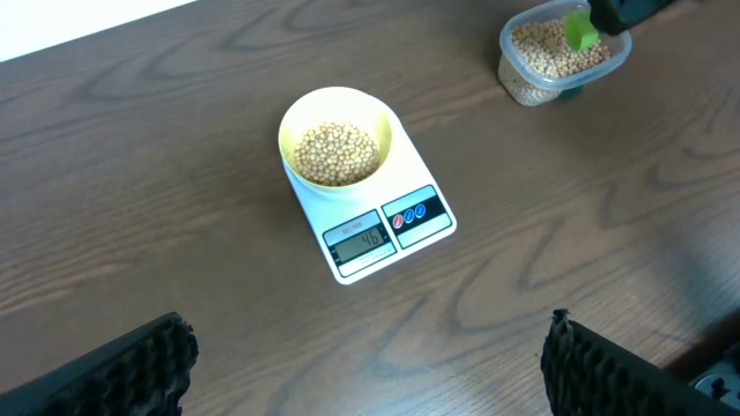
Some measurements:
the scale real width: 15 cm.
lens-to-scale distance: 42 cm.
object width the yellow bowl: 12 cm.
